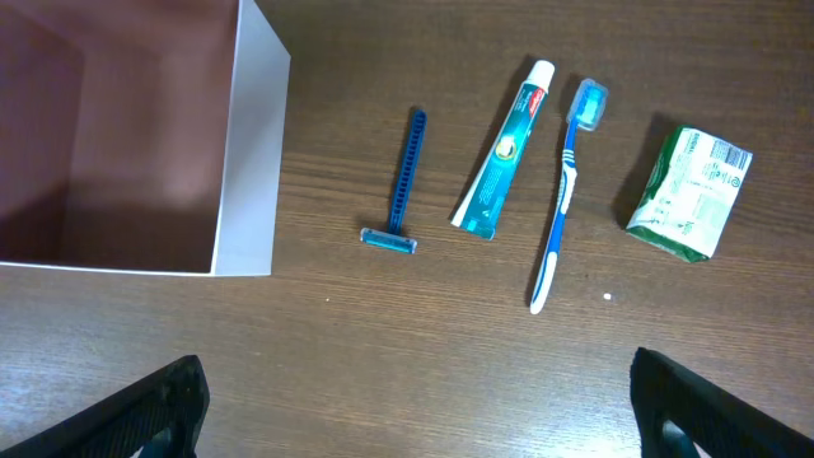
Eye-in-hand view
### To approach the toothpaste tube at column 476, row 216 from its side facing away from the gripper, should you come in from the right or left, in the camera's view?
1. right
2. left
1. right

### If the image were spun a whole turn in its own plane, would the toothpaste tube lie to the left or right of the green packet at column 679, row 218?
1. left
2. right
1. left

